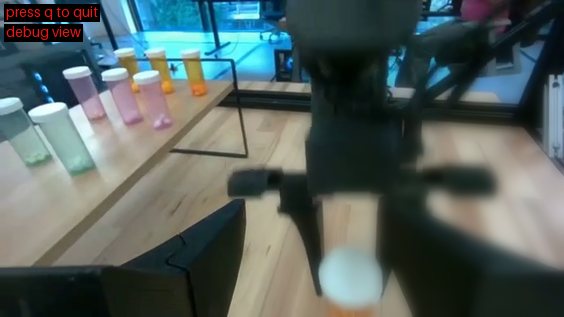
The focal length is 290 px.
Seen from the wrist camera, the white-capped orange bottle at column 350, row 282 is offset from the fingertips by four centimetres to the right.
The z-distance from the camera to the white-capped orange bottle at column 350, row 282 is twenty centimetres.
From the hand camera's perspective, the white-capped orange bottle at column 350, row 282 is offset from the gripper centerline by ten centimetres down.
